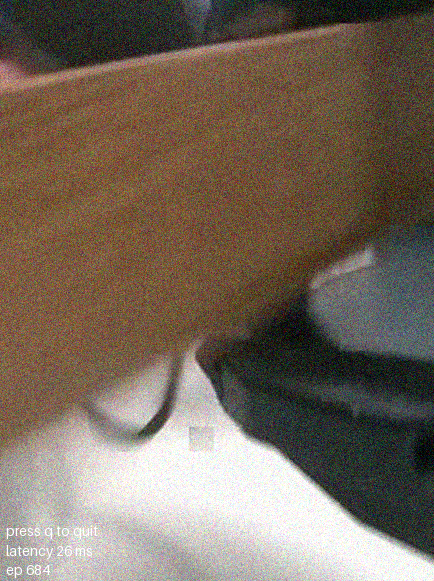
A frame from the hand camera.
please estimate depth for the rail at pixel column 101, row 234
6.8 centimeters

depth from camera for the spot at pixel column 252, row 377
8.6 centimeters

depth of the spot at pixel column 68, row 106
6.3 centimeters

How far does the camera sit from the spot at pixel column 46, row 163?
6.3 centimeters

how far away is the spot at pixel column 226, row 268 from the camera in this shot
7.7 centimeters

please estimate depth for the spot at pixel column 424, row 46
8.5 centimeters

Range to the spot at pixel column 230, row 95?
7.2 centimeters

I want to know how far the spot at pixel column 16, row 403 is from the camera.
6.7 centimeters

